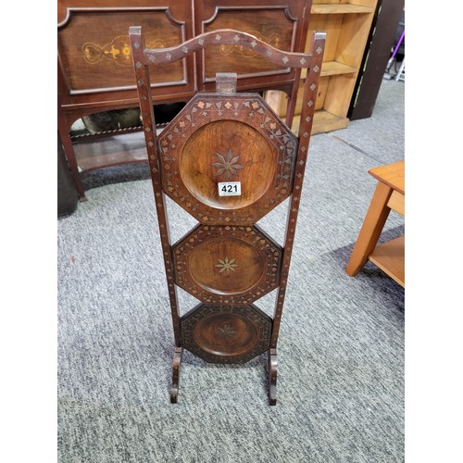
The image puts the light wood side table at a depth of 1.57 m.
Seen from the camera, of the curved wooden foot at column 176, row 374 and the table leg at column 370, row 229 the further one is the table leg.
